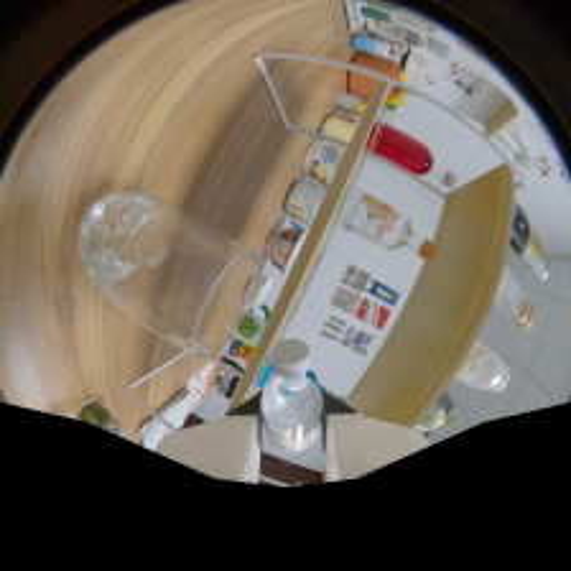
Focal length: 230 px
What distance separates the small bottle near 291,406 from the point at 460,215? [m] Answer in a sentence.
As the crow flies, the small bottle near 291,406 to the point at 460,215 is 0.323 m.
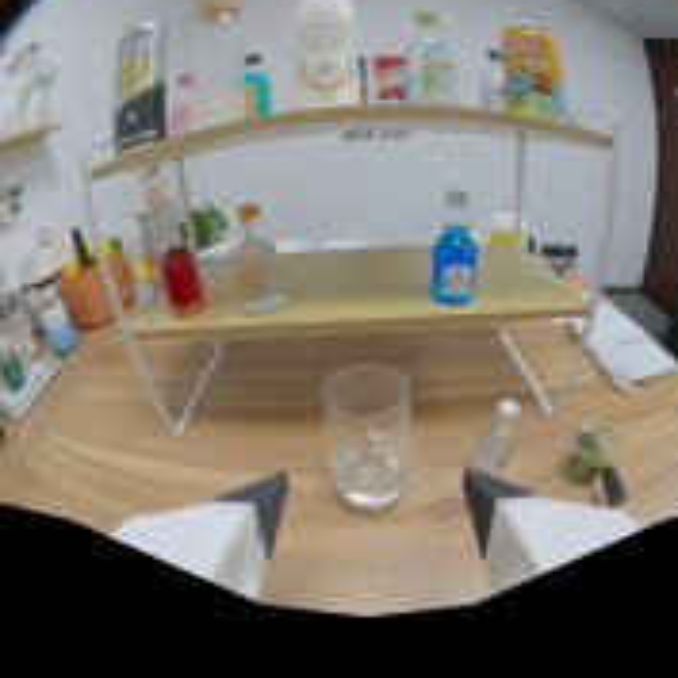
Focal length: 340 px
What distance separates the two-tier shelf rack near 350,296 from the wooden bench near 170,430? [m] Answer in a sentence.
As the crow flies, the two-tier shelf rack near 350,296 to the wooden bench near 170,430 is 0.281 m.
